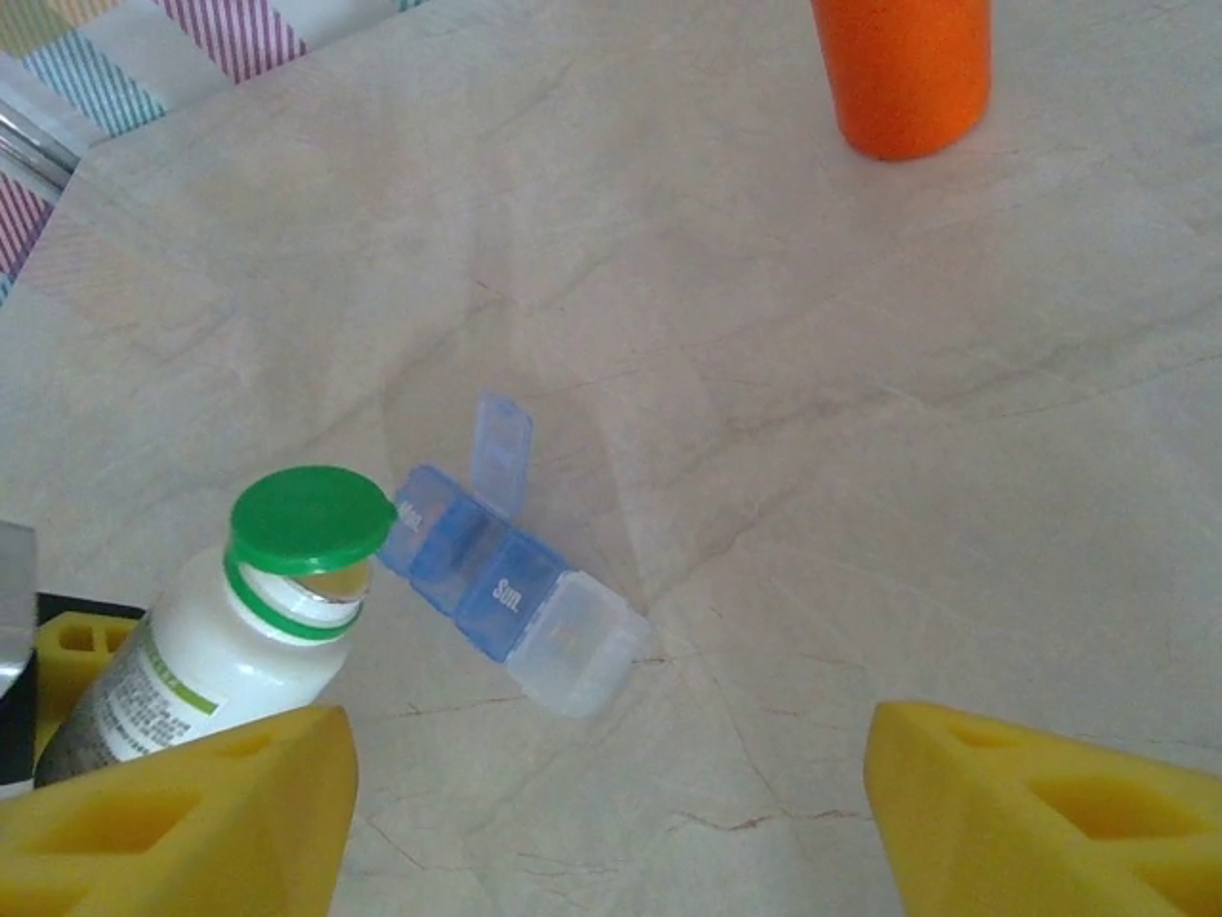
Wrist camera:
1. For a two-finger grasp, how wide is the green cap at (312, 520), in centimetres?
around 3.9 centimetres
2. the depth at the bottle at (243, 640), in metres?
around 0.187 metres
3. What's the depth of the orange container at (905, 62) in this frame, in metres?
around 0.240 metres
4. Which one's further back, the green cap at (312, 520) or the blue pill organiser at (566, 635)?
the blue pill organiser
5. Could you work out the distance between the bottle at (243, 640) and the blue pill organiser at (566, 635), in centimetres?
around 9.3 centimetres
